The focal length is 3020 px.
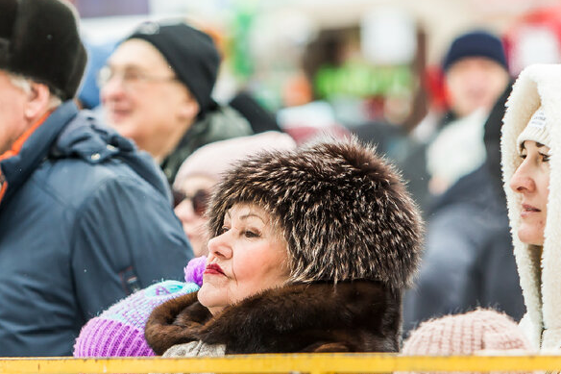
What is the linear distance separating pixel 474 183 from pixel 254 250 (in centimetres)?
779

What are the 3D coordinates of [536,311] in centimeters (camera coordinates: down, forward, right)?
(30, 717, 61)

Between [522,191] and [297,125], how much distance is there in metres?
22.3

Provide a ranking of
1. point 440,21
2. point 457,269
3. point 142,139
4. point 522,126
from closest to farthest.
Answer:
point 522,126 → point 142,139 → point 457,269 → point 440,21

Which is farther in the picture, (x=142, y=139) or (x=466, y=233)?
(x=466, y=233)

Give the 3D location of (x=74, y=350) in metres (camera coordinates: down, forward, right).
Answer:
(0.41, 7.53, -0.51)

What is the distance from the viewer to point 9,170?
8.61 m

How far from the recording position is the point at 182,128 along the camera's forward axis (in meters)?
11.1

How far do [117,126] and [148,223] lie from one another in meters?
2.43

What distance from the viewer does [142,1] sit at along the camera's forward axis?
76.5 m

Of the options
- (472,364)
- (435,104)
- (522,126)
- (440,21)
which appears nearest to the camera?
(472,364)

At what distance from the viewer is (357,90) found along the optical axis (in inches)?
1588

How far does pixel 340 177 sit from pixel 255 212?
196mm

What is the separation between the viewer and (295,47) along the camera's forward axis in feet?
184

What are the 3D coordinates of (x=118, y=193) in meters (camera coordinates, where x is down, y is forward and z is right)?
(0.02, 8.51, -0.46)

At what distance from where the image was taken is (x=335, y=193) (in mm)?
6191

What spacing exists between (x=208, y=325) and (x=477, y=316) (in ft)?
1.89

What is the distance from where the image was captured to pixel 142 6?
7622 centimetres

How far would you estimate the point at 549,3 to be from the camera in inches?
2302

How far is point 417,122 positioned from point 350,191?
2351 centimetres

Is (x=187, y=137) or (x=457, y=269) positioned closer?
(x=187, y=137)

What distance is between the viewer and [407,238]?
20.3ft

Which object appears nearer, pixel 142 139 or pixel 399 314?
pixel 399 314
